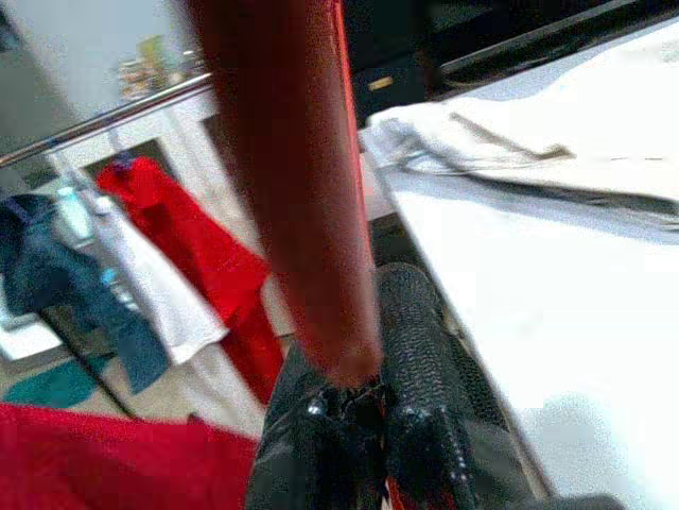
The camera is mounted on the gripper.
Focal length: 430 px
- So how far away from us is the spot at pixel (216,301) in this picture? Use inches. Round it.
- 30 in.
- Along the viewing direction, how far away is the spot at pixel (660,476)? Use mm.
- 158 mm.
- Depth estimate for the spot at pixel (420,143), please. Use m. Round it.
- 0.47 m.
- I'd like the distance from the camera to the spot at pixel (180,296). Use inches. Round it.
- 29 in.
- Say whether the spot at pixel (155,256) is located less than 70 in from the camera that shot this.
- Yes.
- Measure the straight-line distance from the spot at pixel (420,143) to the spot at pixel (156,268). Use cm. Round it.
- 50 cm.
